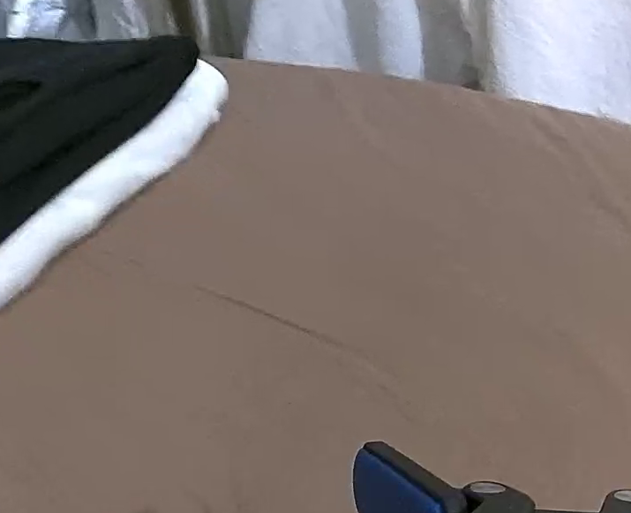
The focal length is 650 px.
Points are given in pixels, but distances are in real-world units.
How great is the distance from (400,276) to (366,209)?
3.31 inches

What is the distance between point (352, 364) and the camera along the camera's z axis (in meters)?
0.38

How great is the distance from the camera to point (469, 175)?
1.790 feet

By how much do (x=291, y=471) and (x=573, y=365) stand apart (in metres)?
0.18

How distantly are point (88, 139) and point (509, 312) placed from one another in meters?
0.33

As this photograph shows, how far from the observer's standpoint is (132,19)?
1233 millimetres

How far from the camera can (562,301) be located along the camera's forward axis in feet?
1.38

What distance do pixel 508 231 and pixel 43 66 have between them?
0.38m

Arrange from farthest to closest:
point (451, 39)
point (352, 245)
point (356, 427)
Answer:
point (451, 39)
point (352, 245)
point (356, 427)

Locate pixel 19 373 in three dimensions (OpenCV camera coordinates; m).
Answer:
(-0.181, 0.072, 0.369)

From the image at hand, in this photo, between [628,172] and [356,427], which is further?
[628,172]

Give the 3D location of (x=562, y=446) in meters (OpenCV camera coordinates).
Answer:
(0.137, 0.097, 0.325)

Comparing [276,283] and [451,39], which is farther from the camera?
[451,39]

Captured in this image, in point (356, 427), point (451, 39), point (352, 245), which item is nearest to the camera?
point (356, 427)

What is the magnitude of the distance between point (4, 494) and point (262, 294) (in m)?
0.21

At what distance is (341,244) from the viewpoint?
47.2 cm

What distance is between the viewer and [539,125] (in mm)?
613

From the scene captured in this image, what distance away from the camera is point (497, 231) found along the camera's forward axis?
481 millimetres

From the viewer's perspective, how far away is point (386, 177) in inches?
21.48

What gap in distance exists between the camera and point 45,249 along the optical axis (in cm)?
44.6

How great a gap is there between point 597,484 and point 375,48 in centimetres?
74.9

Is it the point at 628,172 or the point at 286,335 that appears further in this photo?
the point at 628,172

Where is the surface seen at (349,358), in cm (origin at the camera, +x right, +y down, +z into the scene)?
(2.1, 5.9, 38.2)
